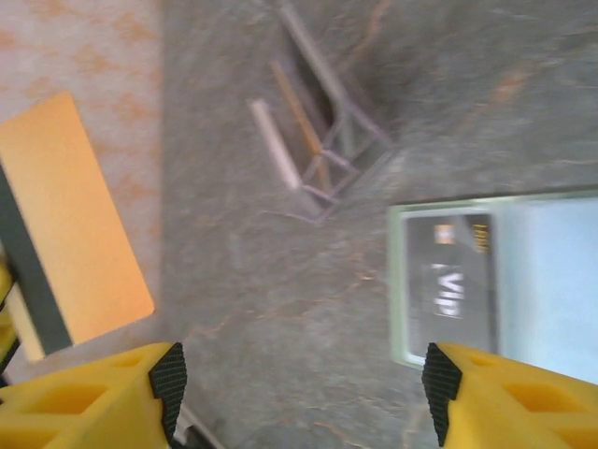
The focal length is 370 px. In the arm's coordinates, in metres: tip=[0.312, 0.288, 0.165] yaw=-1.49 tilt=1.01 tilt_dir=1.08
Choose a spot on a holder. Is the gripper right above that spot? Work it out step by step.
Holder: at (397, 282)
Where the gripper would land: (533, 295)
Gap right in the image ≈ -0.084 m
Gap up in the image ≈ -0.002 m
Image right, in the arm's axes = (cos(yaw), sin(yaw)) = (cos(-1.49), sin(-1.49)) = (0.081, -0.997)
Image up, in the arm's axes = (-sin(yaw), cos(yaw)) = (0.997, 0.081)
Move = gap right * image right + gap up * image up = -0.084 * (0.081, -0.997) + (-0.002) * (0.997, 0.081) = (-0.009, 0.084) m
Target = tip + move = (0.312, 0.288) + (-0.009, 0.084) = (0.303, 0.372) m
Distance to move = sqrt((-0.009)^2 + 0.084^2) = 0.084 m
Lined up (within 0.02 m)? 0.084 >= 0.02, so no
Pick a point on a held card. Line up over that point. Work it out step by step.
Held card: at (76, 225)
Where the gripper would land: (533, 295)
Gap right in the image ≈ -0.078 m
Gap up in the image ≈ 0.034 m
Image right, in the arm's axes = (cos(yaw), sin(yaw)) = (cos(-1.49), sin(-1.49)) = (0.081, -0.997)
Image up, in the arm's axes = (-sin(yaw), cos(yaw)) = (0.997, 0.081)
Move = gap right * image right + gap up * image up = -0.078 * (0.081, -0.997) + 0.034 * (0.997, 0.081) = (0.028, 0.081) m
Target = tip + move = (0.312, 0.288) + (0.028, 0.081) = (0.340, 0.369) m
Distance to move = sqrt(0.028^2 + 0.081^2) = 0.086 m
Already lined up (within 0.02 m)? 0.086 >= 0.02, so no
